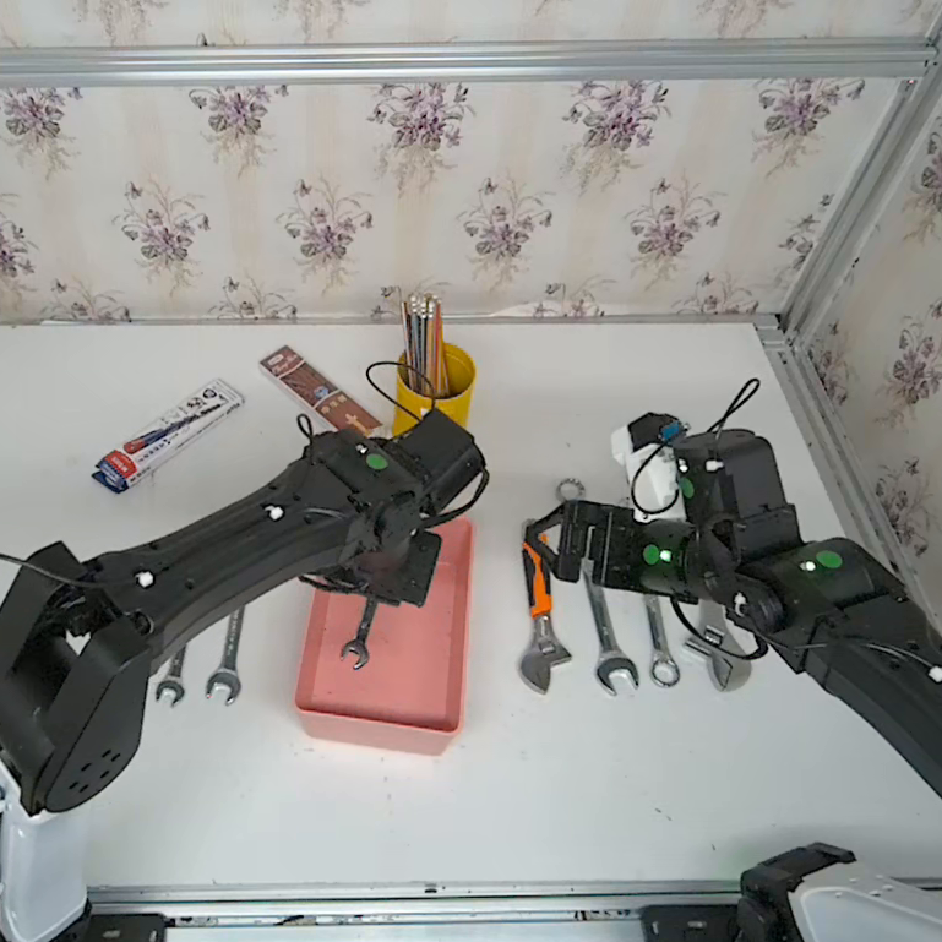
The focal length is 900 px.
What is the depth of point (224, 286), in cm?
122.2
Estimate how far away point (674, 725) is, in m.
0.896
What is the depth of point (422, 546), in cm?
77.6
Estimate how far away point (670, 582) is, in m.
0.684
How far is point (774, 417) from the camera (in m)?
1.138
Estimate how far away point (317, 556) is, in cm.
58.5
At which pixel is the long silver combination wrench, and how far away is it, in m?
(616, 660), 0.919 m
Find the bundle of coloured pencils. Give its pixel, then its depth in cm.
(426, 325), 101.5 cm
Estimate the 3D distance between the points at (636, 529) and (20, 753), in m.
0.482
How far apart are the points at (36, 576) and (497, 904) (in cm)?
54.0
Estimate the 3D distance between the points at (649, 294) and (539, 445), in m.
0.325
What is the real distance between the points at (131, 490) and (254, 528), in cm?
53.9
